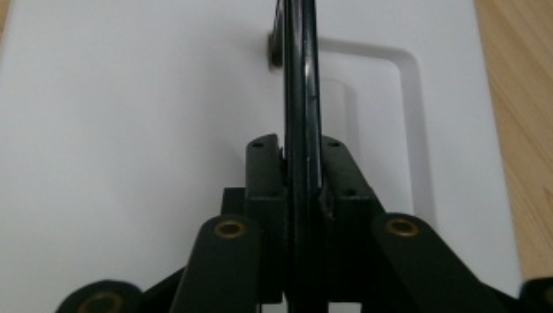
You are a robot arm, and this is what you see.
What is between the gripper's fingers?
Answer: A long, thin, glossy black object
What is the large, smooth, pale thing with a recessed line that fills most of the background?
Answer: It is a flat white panel or board with rounded grooves on its right side.
Between the point @ <303, 61> and the spot at pixel <159, 184>, how far is it in mm? Number only.
Answer: 61
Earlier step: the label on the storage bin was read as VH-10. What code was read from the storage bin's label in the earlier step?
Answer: VH-10
Depth estimate for the point @ <303, 61>, please. (in mm) Number only.
Answer: 85
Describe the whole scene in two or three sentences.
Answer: A black gripper with brass-coloured rings at its joints reaches in from the bottom of the view, with a long, narrow, glossy black object between its fingers. Beneath it is a smooth white panel with a recessed outline on the right side. A light wood-grain surface shows along the right edge.
